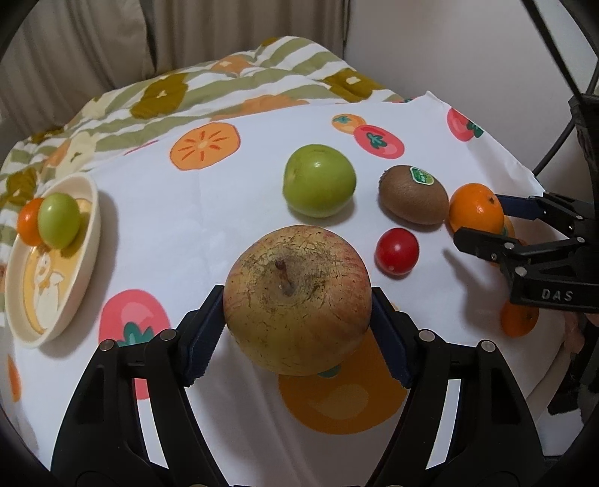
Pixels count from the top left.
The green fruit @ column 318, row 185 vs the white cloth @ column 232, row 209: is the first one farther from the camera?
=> No.
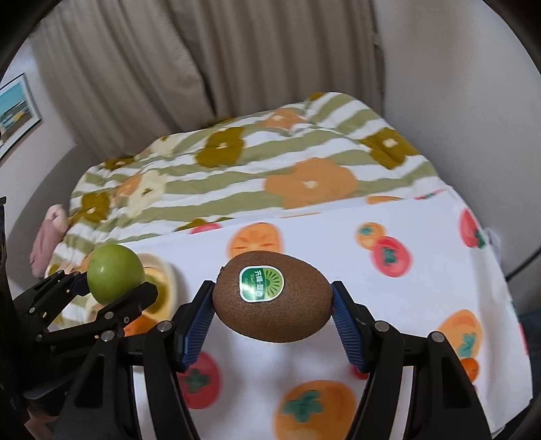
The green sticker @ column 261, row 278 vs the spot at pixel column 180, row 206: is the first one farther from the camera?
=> No.
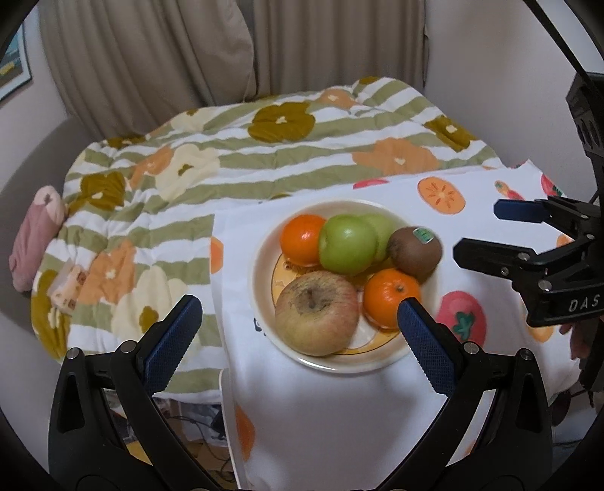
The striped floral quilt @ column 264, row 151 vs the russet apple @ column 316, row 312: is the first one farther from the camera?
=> Yes.
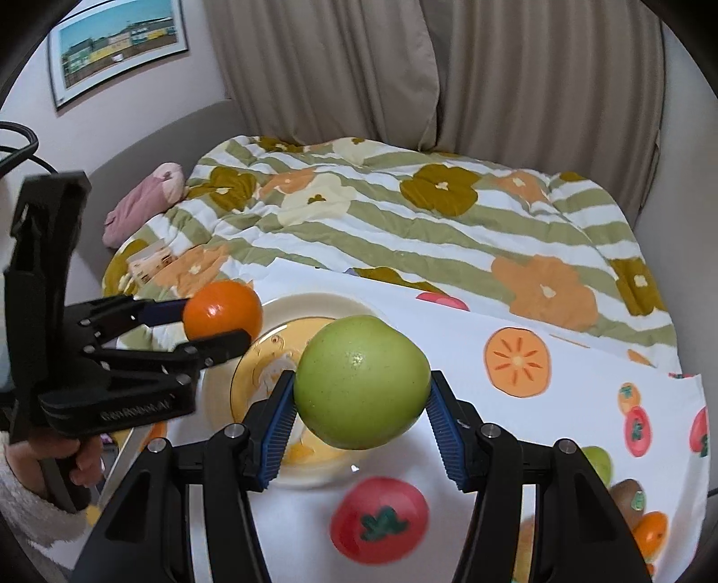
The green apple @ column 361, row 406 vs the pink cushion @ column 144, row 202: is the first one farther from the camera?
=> No.
